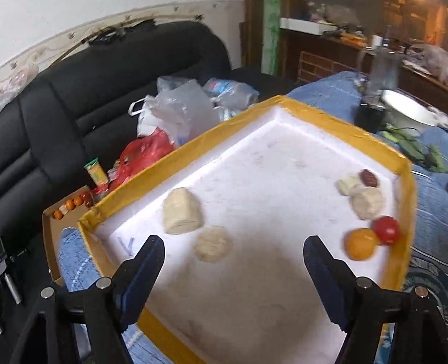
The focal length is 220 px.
<question>Report the point-to-point distance between the red tomato at pixel x=386, y=228 and the cardboard box at pixel x=58, y=223.</question>
<answer>The vector from the red tomato at pixel x=386, y=228 to the cardboard box at pixel x=58, y=223 has a length of 821 mm.</answer>
<question>From where this photo was taken, how far away is the white foam tray at pixel x=403, y=188?</question>
<answer>From the lens, the white foam tray at pixel x=403, y=188 is about 206 mm away.</answer>
<question>Find the distance between the black sofa at pixel x=58, y=109 and the camera.</question>
<answer>From where the picture was taken, the black sofa at pixel x=58, y=109 is about 585 mm away.</answer>
